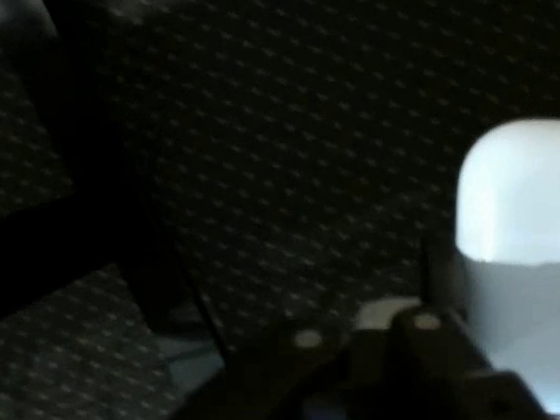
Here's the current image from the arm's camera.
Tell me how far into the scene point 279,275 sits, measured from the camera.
105.0 cm
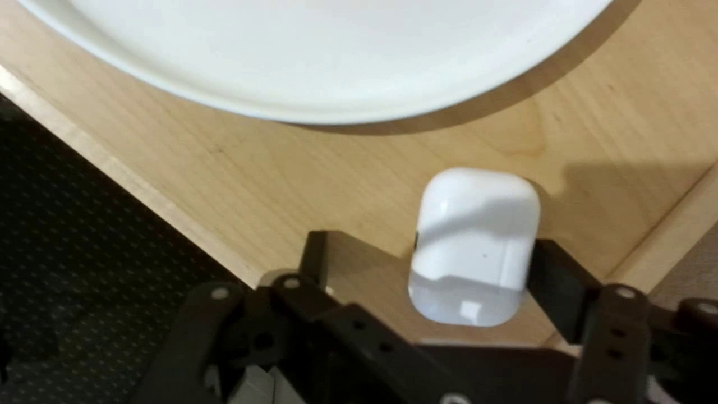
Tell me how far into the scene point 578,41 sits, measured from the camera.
16.0 cm
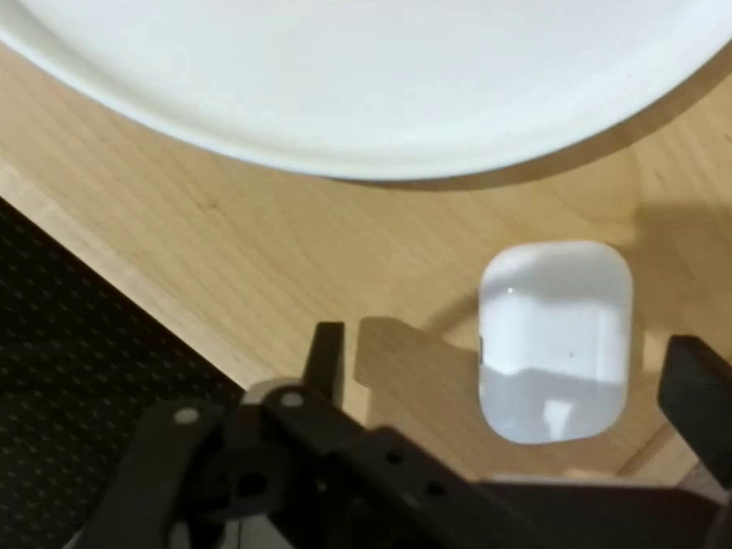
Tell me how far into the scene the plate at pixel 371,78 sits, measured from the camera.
15.3 cm
